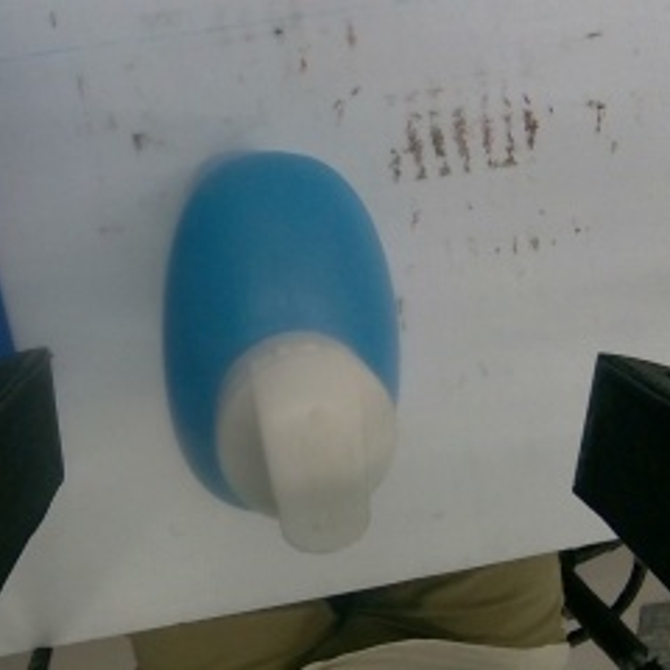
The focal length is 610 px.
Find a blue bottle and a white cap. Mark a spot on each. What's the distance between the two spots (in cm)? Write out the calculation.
Blue bottle: pixel (280, 344), depth ~ 11.2 cm
White cap: pixel (308, 411), depth ~ 10.2 cm
Difference across the image ~ 1.2 cm
Depth difference = 11.2 - 10.2 = 1.0 cm
Total distance = sqrt(difference across the image**2 + depth difference**2) = sqrt(1.2**2 + 1.0**2) = 1.6 cm
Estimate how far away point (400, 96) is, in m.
0.27
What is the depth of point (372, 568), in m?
0.34
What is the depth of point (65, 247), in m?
0.28
